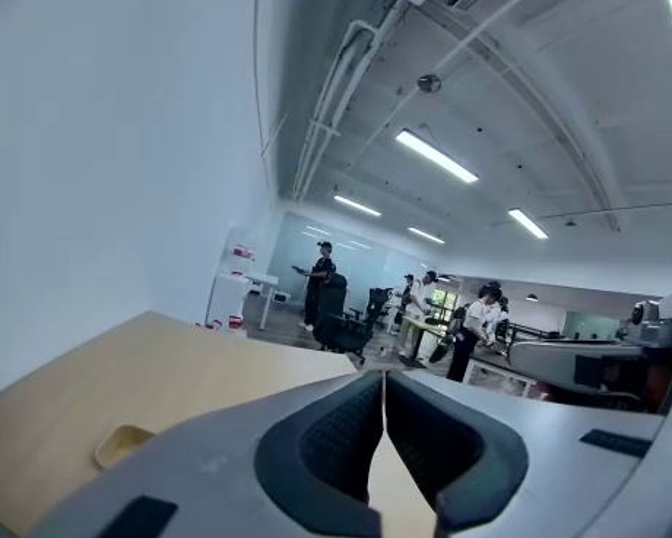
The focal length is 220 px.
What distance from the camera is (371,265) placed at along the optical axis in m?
4.939

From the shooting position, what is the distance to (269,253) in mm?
4891

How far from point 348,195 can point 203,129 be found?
14.318 ft

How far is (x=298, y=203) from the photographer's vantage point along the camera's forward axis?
488.6 centimetres

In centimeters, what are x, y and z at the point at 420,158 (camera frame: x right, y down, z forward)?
(140.6, -193.5, 338.6)

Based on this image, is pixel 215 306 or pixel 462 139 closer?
pixel 215 306

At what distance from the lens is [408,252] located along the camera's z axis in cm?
495.8

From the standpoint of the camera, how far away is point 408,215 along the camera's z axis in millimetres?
4949

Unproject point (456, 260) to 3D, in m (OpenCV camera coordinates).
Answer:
(2.919, -0.191, 4.852)

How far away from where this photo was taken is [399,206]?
4.952 meters

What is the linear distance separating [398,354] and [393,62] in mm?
4123

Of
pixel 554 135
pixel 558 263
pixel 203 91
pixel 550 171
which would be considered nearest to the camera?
pixel 203 91

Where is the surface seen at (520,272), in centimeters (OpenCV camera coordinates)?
(408.6, 10.3, 387.7)

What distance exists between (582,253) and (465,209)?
2.778 meters

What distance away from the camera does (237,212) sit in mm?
2015

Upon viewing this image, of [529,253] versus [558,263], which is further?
[529,253]

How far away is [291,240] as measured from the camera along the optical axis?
15.998 feet

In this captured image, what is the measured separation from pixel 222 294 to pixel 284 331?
1.578 m

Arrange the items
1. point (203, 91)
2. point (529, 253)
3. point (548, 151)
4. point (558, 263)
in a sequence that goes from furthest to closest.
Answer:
point (529, 253) → point (558, 263) → point (548, 151) → point (203, 91)

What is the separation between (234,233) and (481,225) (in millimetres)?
5282

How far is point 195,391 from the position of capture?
1.679 feet

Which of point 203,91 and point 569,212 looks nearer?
point 203,91

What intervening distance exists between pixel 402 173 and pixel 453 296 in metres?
3.082
